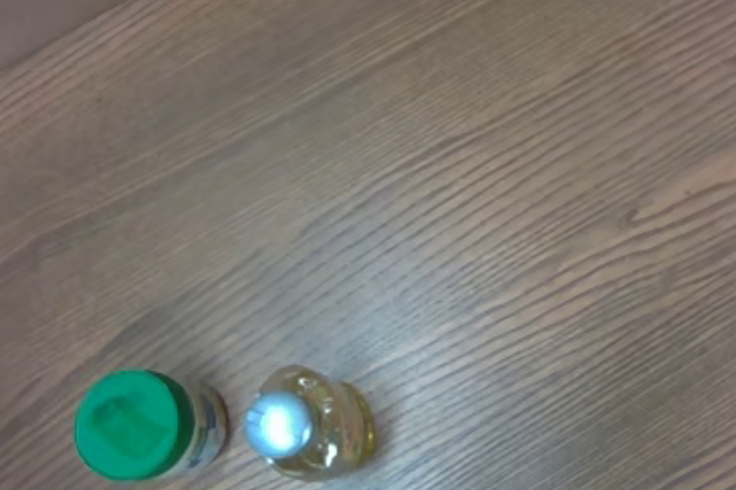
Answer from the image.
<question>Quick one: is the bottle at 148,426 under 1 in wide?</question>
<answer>no</answer>
